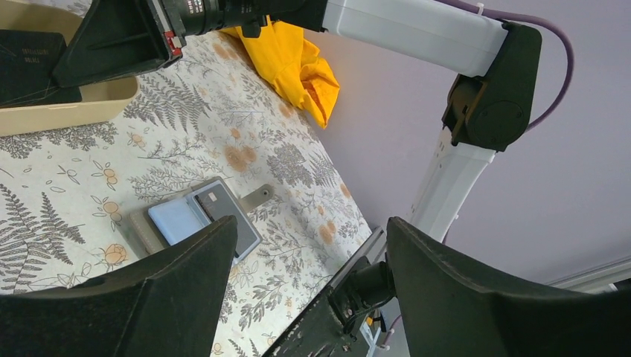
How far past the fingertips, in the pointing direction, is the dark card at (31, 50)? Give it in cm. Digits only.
15.6
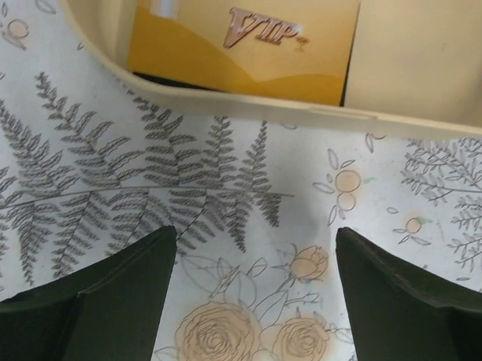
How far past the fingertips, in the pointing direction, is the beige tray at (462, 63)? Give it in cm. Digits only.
7.9
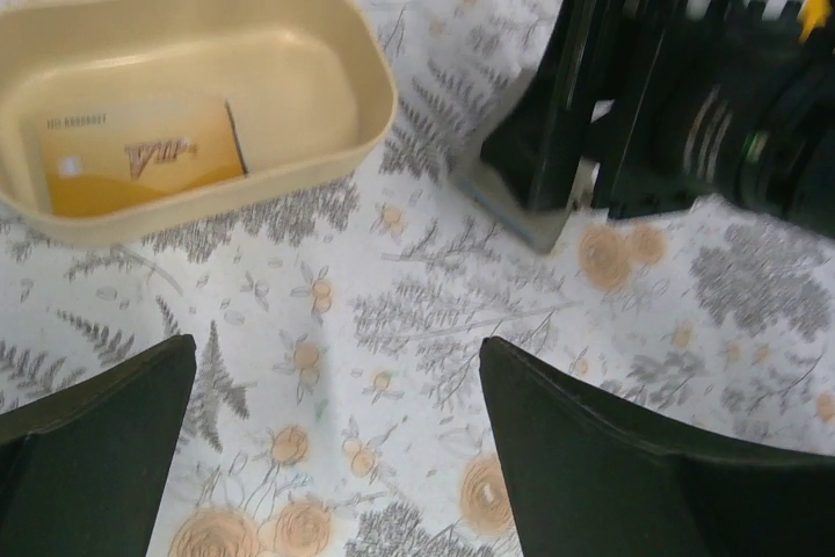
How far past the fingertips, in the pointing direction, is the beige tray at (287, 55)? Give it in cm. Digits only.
20.5
